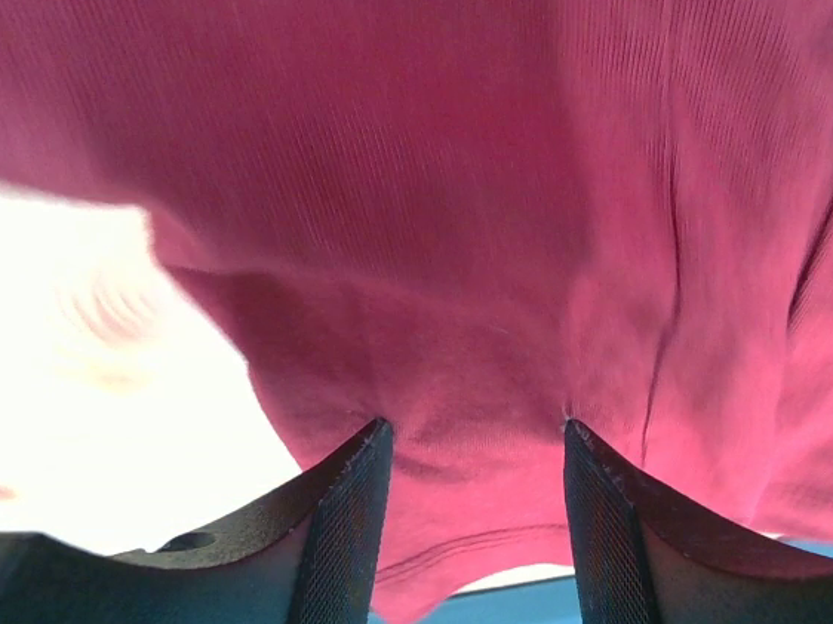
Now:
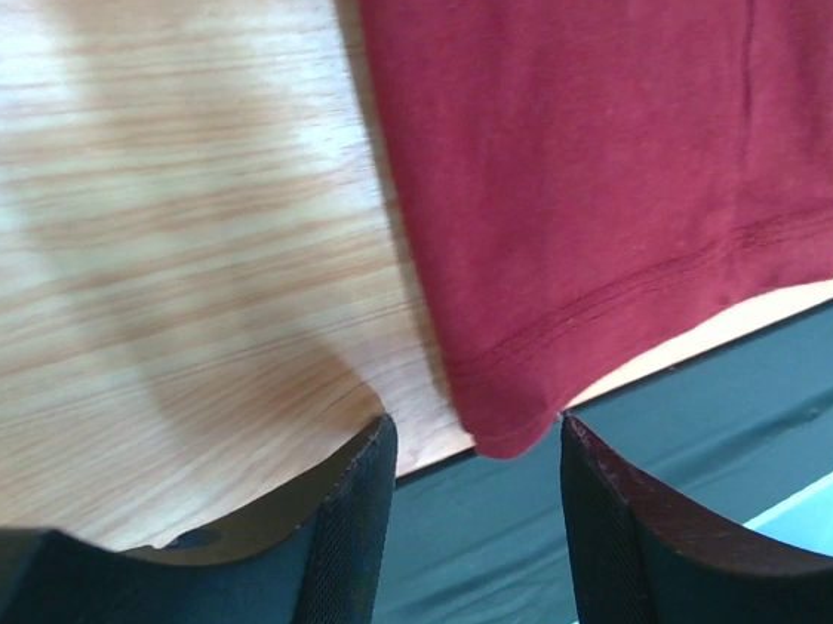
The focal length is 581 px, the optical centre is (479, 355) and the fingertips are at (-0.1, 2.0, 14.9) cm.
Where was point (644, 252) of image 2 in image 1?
[533, 517]
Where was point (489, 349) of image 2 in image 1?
[391, 566]
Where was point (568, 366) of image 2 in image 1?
[465, 568]
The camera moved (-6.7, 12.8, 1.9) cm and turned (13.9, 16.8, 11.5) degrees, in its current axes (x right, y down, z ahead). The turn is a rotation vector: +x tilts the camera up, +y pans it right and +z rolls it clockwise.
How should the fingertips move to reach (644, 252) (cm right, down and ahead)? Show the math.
Same point in image 1: (533, 517)
Lens distortion: small
Without the rotation = (533, 517) rotated by (-13.9, -16.8, -11.5) degrees = (409, 687)
Parallax in y = 687 - 252 = 435 px
Pixels from centre = 687 - 355 = 332 px
Depth = (focal length * move down - pixels from centre * move ahead) / parallax = (581 * 12.8 - 332 * 1.9) / 435 = (7436.8 - 630.8) / 435 = 6806 / 435 = 15.6 cm
Right of the camera = (x - centre x) * depth / focal length = (644 - 479) * 15.6 / 581 = 4.4 cm
Down from the camera = (y - centre y) * depth / focal length = (252 - 355) * 15.6 / 581 = -2.8 cm
Offset = (right, down, depth) - fingertips = (4.4, -2.8, 15.6) - (-0.1, 2.0, 14.9) = (4.5, -4.8, 0.7) cm
Between the fingers? no
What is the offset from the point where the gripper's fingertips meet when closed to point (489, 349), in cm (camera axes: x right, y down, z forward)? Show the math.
Same point in image 1: (391, 566)
Lens distortion: small
Without the rotation = (391, 566) rotated by (-13.9, -16.8, -11.5) degrees = (249, 811)
Parallax in y = 811 - 349 = 462 px
Pixels from centre = 811 - 355 = 456 px
Depth = (focal length * move down - pixels from centre * move ahead) / parallax = (581 * 12.8 - 456 * 1.9) / 462 = (7436.8 - 866.4) / 462 = 6570.4 / 462 = 14.2 cm
Right of the camera = (x - centre x) * depth / focal length = (489 - 479) * 14.2 / 581 = 0.2 cm
Down from the camera = (y - centre y) * depth / focal length = (349 - 355) * 14.2 / 581 = -0.1 cm
Offset = (right, down, depth) - fingertips = (0.2, -0.1, 14.2) - (-0.1, 2.0, 14.9) = (0.3, -2.1, -0.7) cm
Between the fingers? no
